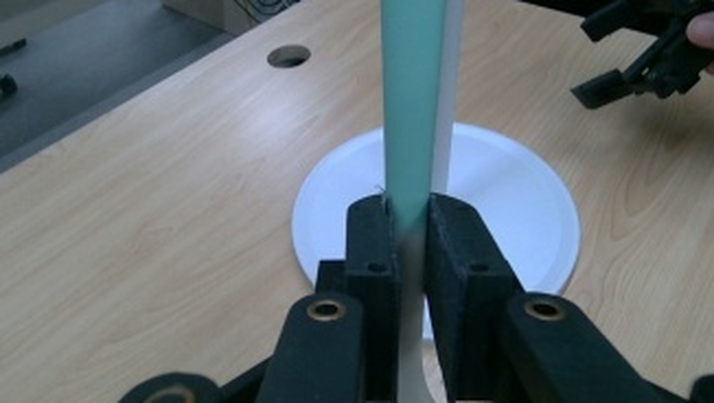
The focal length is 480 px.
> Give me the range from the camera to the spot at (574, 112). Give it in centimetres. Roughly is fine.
43 cm
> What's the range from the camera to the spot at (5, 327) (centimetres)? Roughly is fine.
32 cm
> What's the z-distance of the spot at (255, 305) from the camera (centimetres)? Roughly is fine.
32 cm
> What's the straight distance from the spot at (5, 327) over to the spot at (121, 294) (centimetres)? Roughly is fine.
8 cm
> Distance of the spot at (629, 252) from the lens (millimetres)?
327 mm
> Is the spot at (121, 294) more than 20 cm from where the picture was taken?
yes
